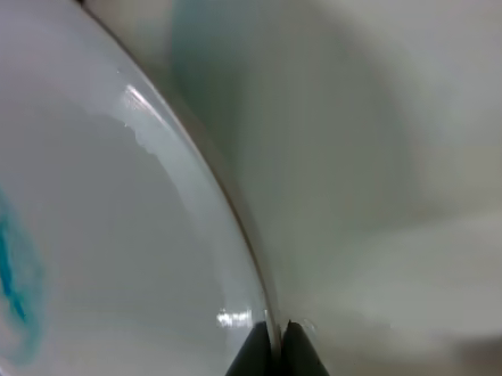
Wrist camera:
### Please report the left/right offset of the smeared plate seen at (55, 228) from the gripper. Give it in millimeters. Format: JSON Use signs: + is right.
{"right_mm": -79}

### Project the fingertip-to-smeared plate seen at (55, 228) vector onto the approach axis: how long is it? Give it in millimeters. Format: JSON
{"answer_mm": 42}

